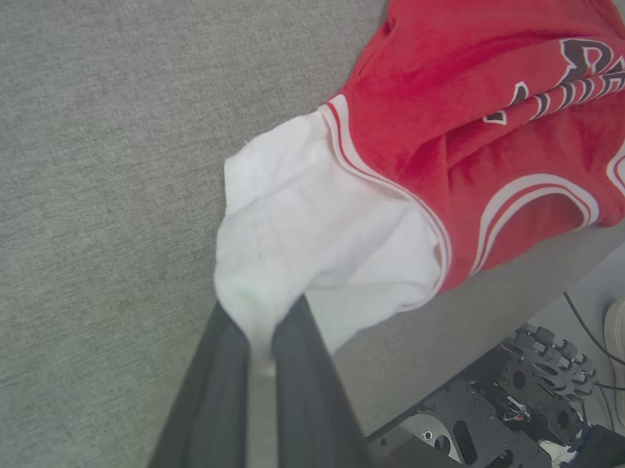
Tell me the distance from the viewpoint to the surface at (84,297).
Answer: around 123 mm
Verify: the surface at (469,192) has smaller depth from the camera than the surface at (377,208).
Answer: no
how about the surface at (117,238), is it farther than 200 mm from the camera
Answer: no
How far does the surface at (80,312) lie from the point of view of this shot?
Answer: around 122 mm
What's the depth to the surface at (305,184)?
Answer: around 148 mm
